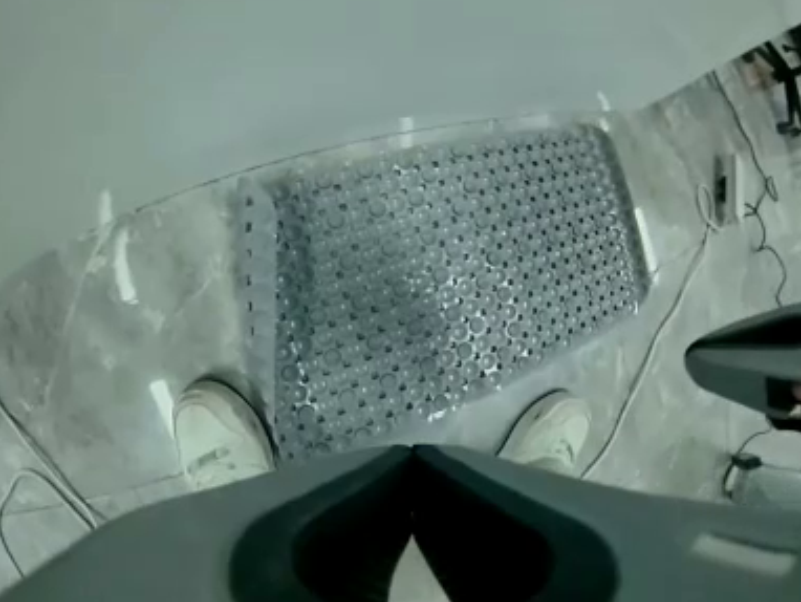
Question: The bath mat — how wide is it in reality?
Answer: approx. 39 cm

